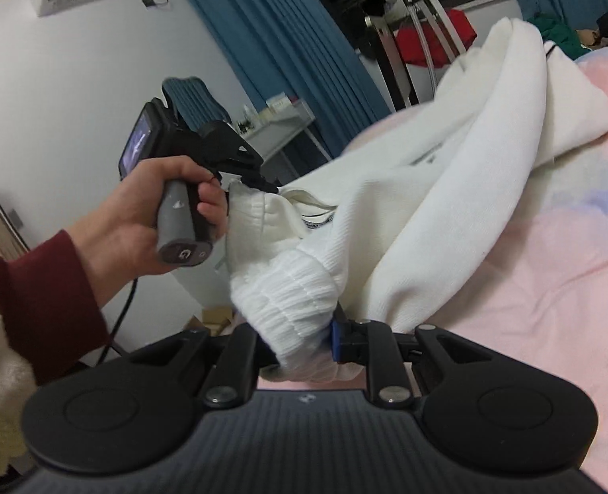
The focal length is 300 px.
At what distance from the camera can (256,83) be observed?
73.85 inches

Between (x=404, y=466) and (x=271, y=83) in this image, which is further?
(x=271, y=83)

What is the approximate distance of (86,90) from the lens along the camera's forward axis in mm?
1042

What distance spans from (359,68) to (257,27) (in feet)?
2.48

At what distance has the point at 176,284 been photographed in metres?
1.35

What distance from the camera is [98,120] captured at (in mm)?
1107

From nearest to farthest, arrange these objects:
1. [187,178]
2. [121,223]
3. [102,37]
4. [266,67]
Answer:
[121,223]
[187,178]
[102,37]
[266,67]

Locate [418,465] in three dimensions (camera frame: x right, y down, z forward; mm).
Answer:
(20, 38, 38)

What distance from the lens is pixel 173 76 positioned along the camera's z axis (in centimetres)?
146.7

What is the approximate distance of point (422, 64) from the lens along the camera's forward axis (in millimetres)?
1107

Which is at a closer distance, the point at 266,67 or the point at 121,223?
the point at 121,223

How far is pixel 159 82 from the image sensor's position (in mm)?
1387

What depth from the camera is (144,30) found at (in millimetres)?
1297

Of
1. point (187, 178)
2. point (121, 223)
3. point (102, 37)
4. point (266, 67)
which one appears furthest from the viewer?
point (266, 67)

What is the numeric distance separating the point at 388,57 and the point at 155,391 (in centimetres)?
111.4

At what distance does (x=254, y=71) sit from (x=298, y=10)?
0.57m

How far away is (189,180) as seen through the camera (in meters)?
0.28

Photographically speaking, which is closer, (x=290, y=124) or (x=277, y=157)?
(x=290, y=124)

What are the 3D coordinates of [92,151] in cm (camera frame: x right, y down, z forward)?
(-100.5, -44.4, 108.2)

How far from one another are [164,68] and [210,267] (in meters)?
1.28

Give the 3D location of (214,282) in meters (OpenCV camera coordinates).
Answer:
(-0.396, 0.159, 1.261)

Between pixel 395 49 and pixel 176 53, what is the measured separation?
4.490 feet

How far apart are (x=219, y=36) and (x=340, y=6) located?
96.4 centimetres
